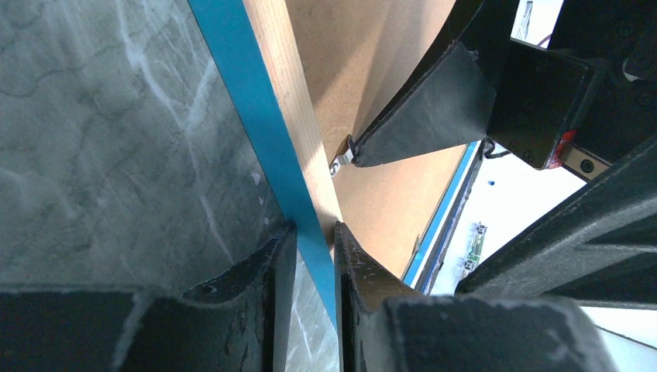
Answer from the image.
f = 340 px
please estimate depth for the point at <578, 70>
Reply in plain English. The point at <578, 70> lies at roughly 129 mm from the camera.
Is the point at <602, 302> nearer to the point the photo was taken from than the point at <642, 184>? Write 1 for yes and 0 for no. 0
From this vantage point, how far off is the point at <431, 146>? Reply in plain English. From the lens, the point at <431, 146> is about 171 mm away.
From the camera, how far is the point at <159, 297>? Reply in plain English. The point at <159, 297> has a depth from the camera of 35 mm.
depth of the point at <124, 256>
Reply in plain English. The point at <124, 256> has a depth from the camera of 90 mm.
